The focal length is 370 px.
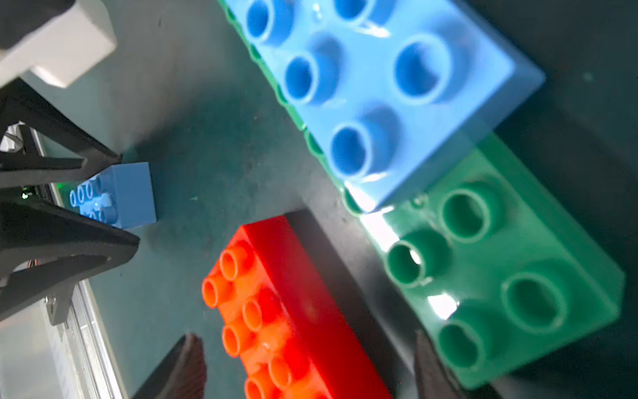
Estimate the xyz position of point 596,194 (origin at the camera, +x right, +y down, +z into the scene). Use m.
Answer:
(0.056, -0.002, 0.080)

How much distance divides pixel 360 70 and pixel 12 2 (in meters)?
0.108

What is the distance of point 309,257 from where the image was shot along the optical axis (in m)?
0.130

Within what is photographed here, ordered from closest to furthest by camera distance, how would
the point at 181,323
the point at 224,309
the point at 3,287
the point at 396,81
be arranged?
the point at 396,81 < the point at 224,309 < the point at 3,287 < the point at 181,323

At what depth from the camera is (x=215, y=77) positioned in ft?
0.503

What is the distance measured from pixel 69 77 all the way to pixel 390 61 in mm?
121

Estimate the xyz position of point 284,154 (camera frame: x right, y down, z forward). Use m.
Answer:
(-0.013, -0.016, 0.133)

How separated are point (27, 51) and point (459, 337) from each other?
0.471 feet

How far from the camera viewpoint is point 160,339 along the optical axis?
20.4 cm

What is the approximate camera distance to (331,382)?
0.105 metres

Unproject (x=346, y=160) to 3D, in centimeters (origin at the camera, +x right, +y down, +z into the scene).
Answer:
(0.5, -0.7, 7.0)

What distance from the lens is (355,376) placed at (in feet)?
0.365

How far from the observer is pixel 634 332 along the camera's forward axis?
0.263ft

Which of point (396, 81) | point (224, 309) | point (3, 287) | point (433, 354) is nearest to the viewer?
point (396, 81)

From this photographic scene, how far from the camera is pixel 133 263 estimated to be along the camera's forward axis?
219 millimetres

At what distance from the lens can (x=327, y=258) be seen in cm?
12.5

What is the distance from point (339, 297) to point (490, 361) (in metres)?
0.056

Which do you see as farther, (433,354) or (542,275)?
(433,354)

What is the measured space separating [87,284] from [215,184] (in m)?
0.182

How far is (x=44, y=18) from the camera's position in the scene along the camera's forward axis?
0.341ft

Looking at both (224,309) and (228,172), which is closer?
(224,309)

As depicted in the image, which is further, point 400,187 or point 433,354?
point 433,354
